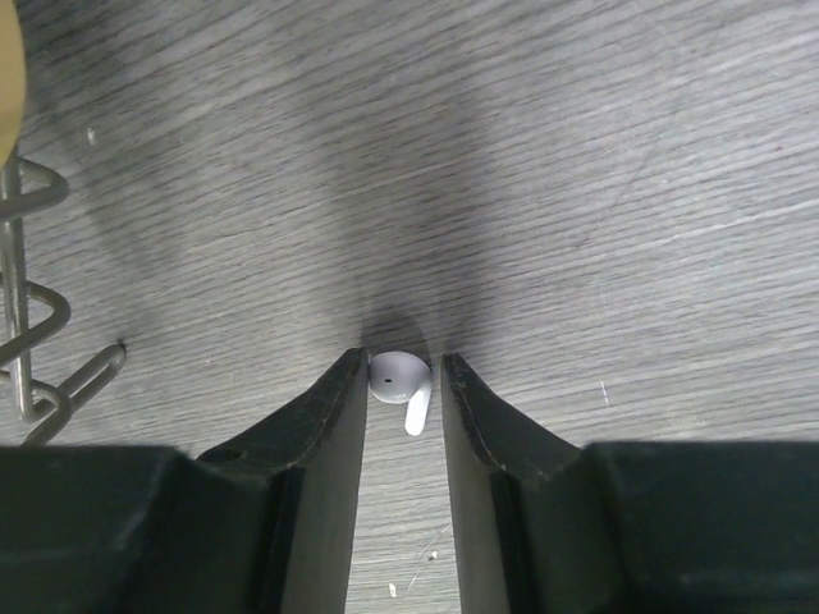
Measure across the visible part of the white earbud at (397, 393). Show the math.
Actual span ≈ 1.7 cm
Edge pixels: (374, 393), (430, 393)
Span in the image = 430 - 374 = 56 px
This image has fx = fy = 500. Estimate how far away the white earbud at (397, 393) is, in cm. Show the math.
Distance = focal length × actual span / span in the image = 500 × 1.7 / 56 = 15.2 cm
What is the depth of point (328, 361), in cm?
15.5
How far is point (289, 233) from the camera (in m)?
0.137
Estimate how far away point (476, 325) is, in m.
0.142
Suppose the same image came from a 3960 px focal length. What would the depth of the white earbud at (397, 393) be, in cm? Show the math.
Distance = focal length × actual span / span in the image = 3960 × 1.7 / 56 = 120.2 cm
